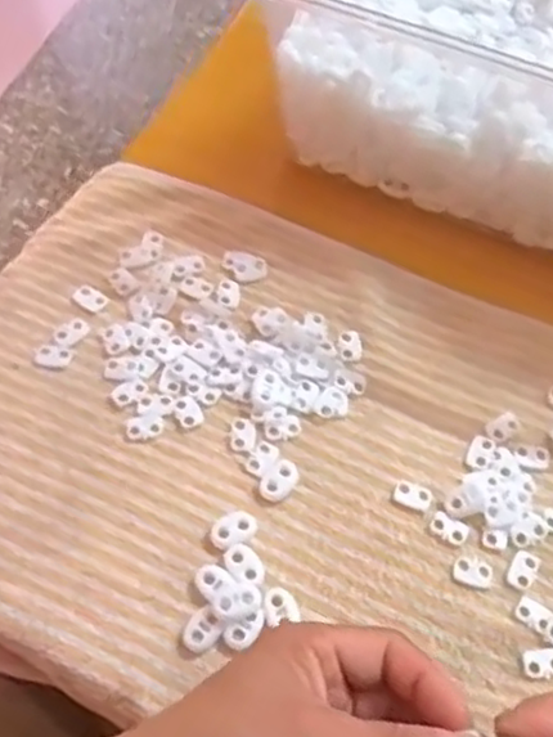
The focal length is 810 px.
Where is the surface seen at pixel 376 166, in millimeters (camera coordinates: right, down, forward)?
(57, -115, 461)

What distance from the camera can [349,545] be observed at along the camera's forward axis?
39.2 cm

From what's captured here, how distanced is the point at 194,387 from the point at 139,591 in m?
0.108

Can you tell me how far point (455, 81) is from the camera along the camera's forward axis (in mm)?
432

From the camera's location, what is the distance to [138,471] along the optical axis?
0.405 metres

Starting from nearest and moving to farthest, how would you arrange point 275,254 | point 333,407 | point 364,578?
1. point 364,578
2. point 333,407
3. point 275,254

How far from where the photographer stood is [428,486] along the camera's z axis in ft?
1.334

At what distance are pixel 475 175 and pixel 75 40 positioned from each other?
1.043 metres

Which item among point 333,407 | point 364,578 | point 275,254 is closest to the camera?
point 364,578

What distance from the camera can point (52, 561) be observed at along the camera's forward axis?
1.248 ft

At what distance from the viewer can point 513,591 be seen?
381 mm

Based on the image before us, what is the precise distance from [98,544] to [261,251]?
18.9cm

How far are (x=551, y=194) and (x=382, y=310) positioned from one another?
0.107 metres

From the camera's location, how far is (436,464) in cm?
41.4

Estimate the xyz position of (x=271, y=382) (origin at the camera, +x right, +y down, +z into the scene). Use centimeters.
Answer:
(-0.2, 0.8, 42.2)

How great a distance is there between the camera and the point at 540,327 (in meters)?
0.445

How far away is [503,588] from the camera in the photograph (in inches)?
15.04

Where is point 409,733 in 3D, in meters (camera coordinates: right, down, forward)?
(0.045, 0.125, 0.272)

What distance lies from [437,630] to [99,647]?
0.155 meters

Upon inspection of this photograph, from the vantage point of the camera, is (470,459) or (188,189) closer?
(470,459)

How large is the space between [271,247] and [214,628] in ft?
0.709

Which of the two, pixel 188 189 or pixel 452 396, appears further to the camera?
pixel 188 189

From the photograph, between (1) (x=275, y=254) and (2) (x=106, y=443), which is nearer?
(2) (x=106, y=443)
